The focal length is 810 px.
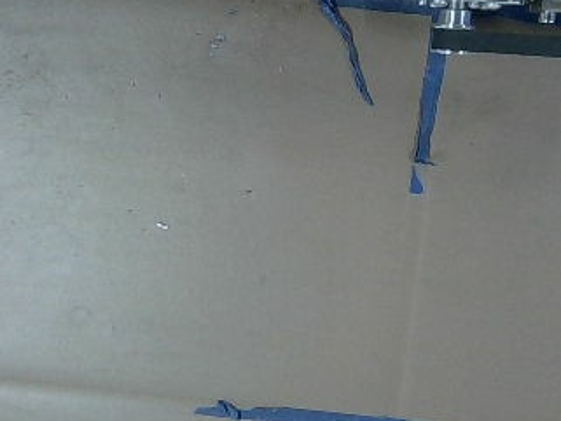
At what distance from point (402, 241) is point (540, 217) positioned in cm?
7.7

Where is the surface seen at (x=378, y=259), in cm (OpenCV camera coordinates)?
(5.5, 2.7, 45.5)

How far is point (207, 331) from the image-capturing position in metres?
0.470

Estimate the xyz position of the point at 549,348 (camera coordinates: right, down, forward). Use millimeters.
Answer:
(152, 78, 460)

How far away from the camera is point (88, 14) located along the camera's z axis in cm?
43.7

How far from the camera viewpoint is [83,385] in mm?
481

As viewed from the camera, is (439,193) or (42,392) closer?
(439,193)

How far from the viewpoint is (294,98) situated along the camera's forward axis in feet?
1.444

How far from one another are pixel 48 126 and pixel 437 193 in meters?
0.218

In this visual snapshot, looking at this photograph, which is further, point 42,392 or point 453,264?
point 42,392

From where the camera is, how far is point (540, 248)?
0.449 metres

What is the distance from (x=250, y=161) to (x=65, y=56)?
11.6 cm

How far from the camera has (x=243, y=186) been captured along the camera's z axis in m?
0.452

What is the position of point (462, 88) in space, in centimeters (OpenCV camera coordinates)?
(9.8, -6.6, 43.4)

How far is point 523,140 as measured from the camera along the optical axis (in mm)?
437

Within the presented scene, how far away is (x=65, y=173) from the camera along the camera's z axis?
0.456m

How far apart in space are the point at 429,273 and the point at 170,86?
0.177 metres

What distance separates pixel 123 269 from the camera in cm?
46.5

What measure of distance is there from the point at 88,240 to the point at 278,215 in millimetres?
109

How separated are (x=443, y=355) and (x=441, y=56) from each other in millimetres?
168
